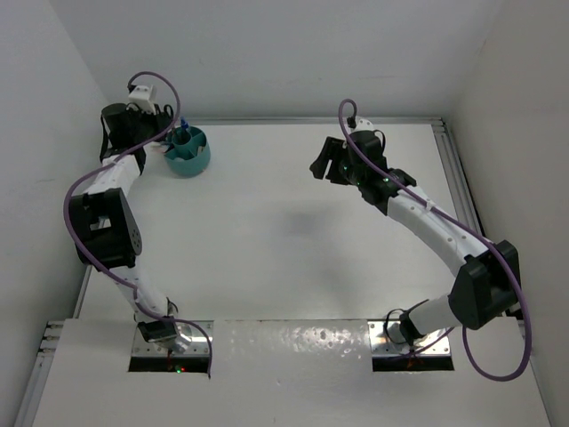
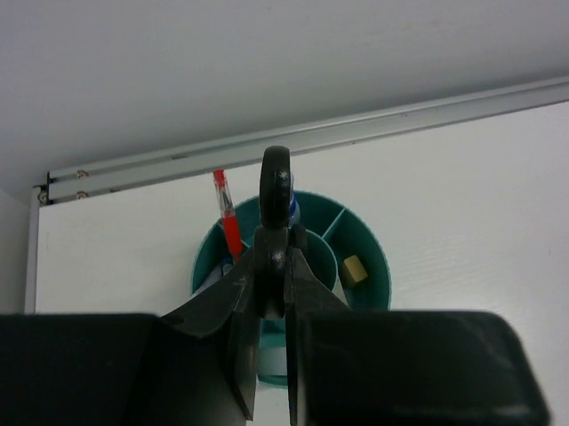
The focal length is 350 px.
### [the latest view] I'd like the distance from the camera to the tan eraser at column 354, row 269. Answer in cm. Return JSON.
{"answer_cm": 29.5}

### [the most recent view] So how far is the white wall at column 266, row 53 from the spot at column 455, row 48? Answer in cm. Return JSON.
{"answer_cm": 24.1}

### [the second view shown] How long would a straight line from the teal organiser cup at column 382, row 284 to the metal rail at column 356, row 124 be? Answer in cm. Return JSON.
{"answer_cm": 25.5}

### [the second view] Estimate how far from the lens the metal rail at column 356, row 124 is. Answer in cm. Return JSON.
{"answer_cm": 45.4}

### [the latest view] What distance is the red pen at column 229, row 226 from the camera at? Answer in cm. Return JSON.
{"answer_cm": 25.2}

